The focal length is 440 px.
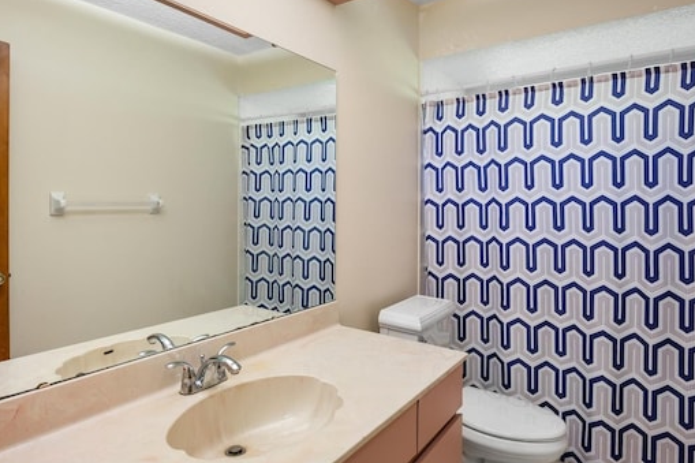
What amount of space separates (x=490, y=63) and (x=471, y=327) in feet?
4.51

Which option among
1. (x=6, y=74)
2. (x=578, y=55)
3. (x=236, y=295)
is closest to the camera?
(x=6, y=74)

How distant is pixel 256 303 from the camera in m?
1.50

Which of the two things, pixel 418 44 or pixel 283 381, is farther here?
pixel 418 44

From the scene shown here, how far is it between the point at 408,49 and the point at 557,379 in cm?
180

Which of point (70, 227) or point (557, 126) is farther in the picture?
point (557, 126)

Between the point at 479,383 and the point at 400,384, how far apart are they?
1336mm

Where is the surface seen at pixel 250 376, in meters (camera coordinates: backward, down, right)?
(-1.29, 0.42, -0.28)

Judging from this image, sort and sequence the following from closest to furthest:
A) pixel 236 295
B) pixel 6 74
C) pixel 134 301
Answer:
pixel 6 74
pixel 134 301
pixel 236 295

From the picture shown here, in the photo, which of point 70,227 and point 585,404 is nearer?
point 70,227

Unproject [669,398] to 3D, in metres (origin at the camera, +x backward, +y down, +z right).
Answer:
(-2.00, 0.69, 1.34)

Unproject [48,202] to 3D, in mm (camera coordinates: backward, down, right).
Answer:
(-964, -66, -689)

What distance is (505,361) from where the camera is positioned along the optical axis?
2.33 meters

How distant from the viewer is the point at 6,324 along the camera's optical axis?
905mm

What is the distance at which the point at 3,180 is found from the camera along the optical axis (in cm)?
88

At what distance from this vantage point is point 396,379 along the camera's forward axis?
1.28 m

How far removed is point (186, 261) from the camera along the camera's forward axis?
1291mm

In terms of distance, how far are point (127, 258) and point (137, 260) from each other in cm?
3

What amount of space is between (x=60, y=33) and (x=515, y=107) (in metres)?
1.96

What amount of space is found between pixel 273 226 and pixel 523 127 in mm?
1373

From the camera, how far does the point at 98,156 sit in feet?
3.44

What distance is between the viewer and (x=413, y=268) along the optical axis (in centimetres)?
248

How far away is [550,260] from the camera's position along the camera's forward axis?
2185 millimetres
